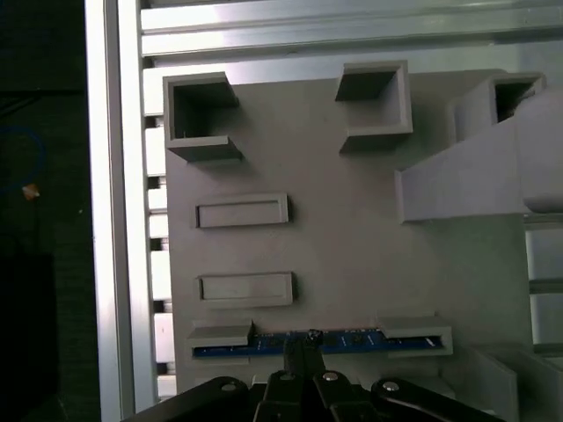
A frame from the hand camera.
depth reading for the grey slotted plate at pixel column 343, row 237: 212 millimeters.
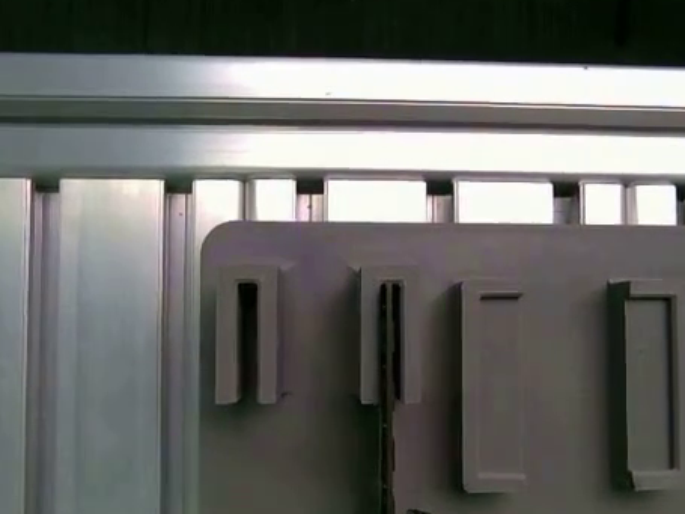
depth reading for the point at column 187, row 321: 176 millimeters.
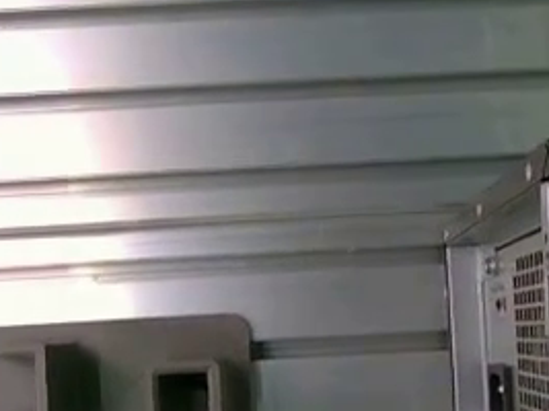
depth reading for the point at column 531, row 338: 279 millimeters.
